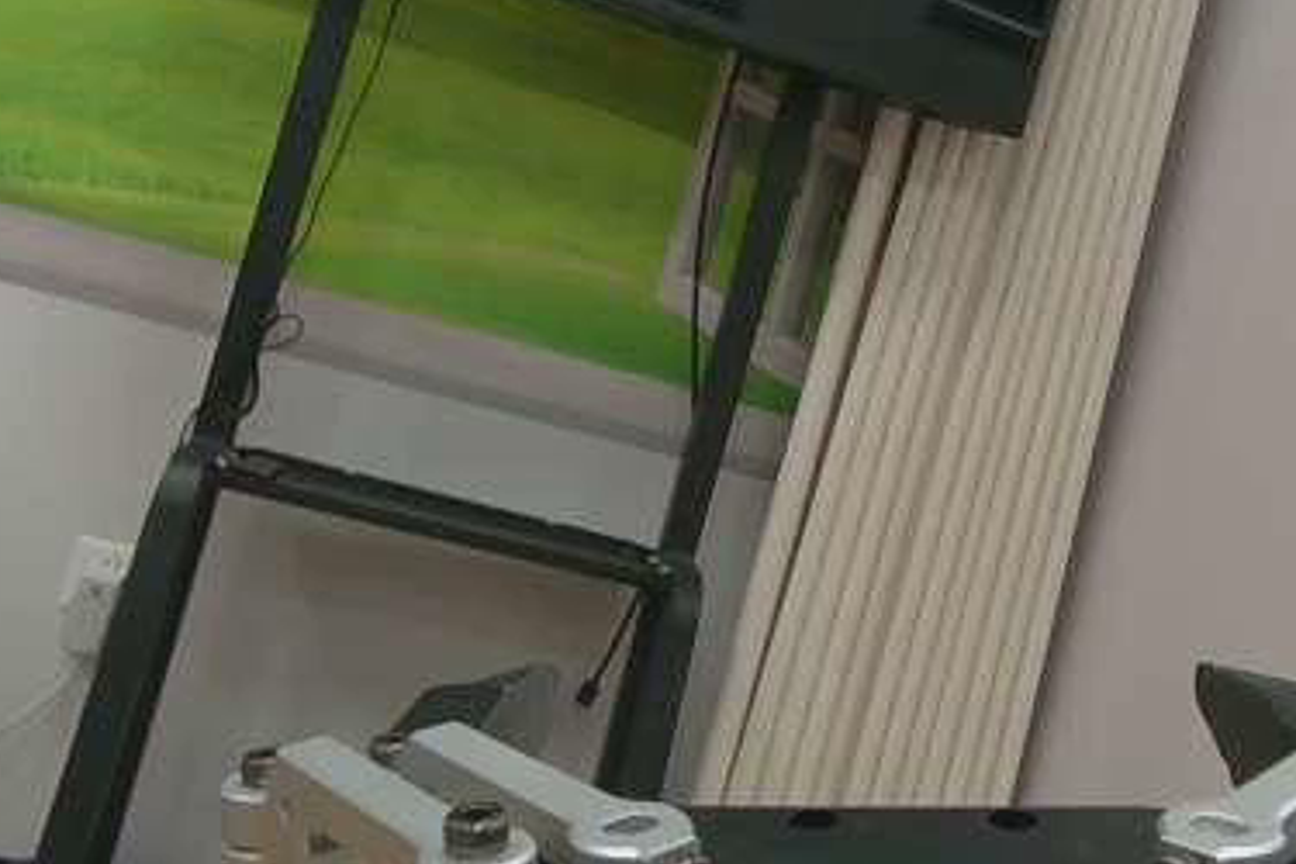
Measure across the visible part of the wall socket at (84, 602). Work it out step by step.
Actual span ≈ 13.9 cm
Edges: (67, 656), (105, 541)
Span in the image = √((105 − 67)² + (656 − 541)²) = 121 px
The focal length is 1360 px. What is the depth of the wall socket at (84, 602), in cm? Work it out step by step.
Distance = focal length × actual span / span in the image = 1360 × 13.9 / 121 = 156.2 cm
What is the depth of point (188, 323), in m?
1.573
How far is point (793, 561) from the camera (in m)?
1.610
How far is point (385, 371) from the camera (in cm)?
162.2
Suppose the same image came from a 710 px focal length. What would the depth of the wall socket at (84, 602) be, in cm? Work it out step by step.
Distance = focal length × actual span / span in the image = 710 × 13.9 / 121 = 81.6 cm
